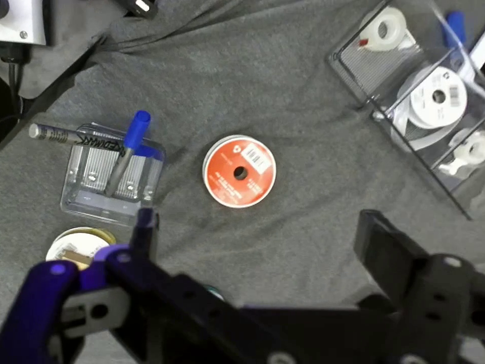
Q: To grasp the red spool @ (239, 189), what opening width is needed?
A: 106 millimeters
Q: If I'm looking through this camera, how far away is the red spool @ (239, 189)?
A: 526 millimeters
